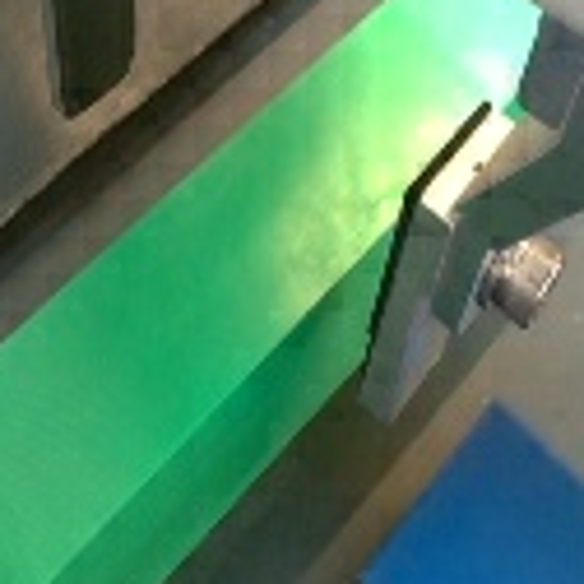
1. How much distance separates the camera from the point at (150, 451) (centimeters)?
Around 13 cm
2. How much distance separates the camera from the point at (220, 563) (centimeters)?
Around 16 cm
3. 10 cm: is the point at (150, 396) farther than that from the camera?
Yes
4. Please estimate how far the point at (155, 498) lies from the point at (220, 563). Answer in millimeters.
Around 32 mm
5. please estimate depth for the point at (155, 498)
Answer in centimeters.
Around 13 cm
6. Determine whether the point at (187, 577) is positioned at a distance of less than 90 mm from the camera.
No
